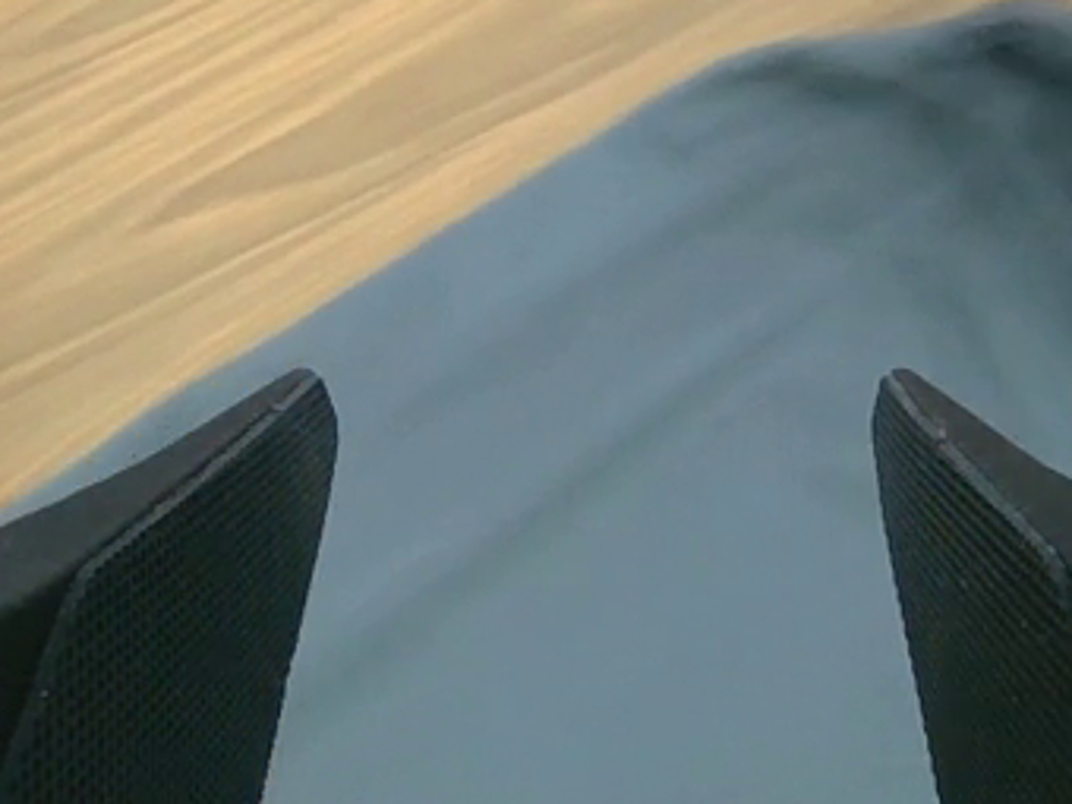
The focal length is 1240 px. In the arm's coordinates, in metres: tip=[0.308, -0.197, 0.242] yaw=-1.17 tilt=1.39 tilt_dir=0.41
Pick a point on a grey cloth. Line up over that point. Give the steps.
Grey cloth: pixel (600, 726)
Spot straight below the gripper: (636, 710)
Error right in the image: about -0.010 m
Error up in the image: about -0.004 m
Image right, in the arm's axes = (cos(yaw), sin(yaw)) = (cos(-1.17), sin(-1.17)) = (0.390, -0.921)
Image up, in the arm's axes = (-sin(yaw), cos(yaw)) = (0.921, 0.390)
Move = error right * image right + error up * image up = -0.010 * (0.390, -0.921) + (-0.004) * (0.921, 0.390) = (-0.008, 0.008) m
Target = tip + move = (0.308, -0.197) + (-0.008, 0.008) = (0.300, -0.189) m
Distance to move = sqrt((-0.008)^2 + 0.008^2) = 0.011 m
Lined up before the move (within 0.02 m)? 0.011 < 0.02, so yes
